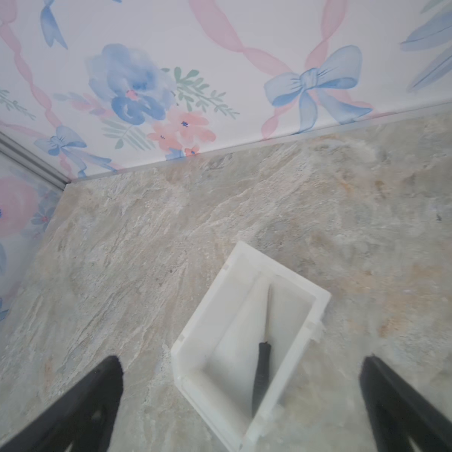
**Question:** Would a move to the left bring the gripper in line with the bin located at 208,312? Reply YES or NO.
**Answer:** YES

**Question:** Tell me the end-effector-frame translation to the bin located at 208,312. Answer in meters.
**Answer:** left 0.053 meters, down 0.131 meters, forward 0.162 meters

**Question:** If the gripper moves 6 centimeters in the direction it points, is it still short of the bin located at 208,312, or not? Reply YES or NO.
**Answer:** YES

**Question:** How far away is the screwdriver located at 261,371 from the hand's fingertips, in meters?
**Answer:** 0.236 meters

